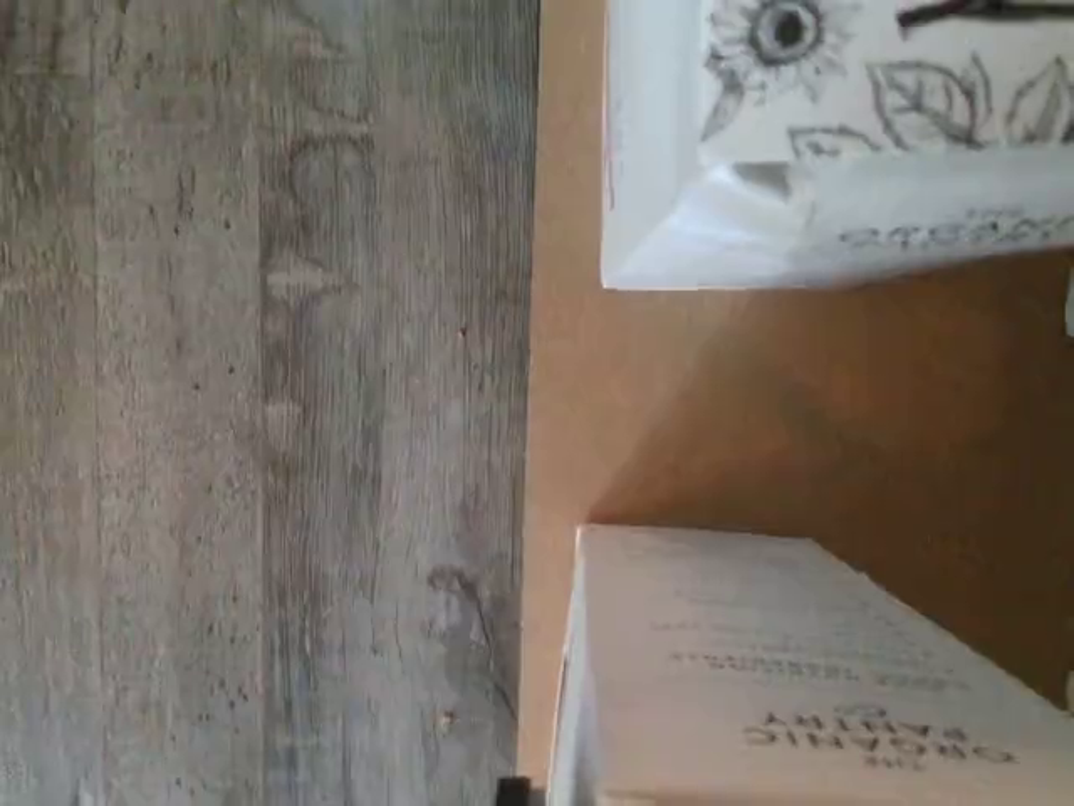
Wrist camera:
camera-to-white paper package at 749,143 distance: 95 mm
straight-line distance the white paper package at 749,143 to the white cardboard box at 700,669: 76 mm
